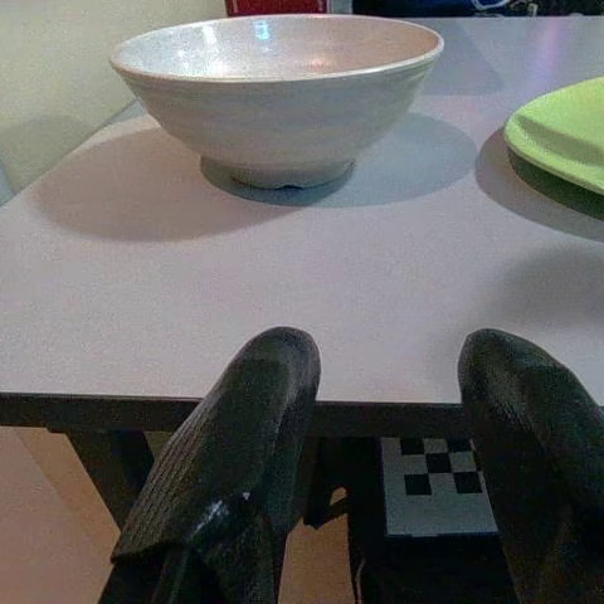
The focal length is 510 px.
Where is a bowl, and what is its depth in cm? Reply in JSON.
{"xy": [273, 95], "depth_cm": 20.0}
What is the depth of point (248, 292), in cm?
21.2
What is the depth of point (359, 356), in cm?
18.1
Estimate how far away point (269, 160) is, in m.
0.242
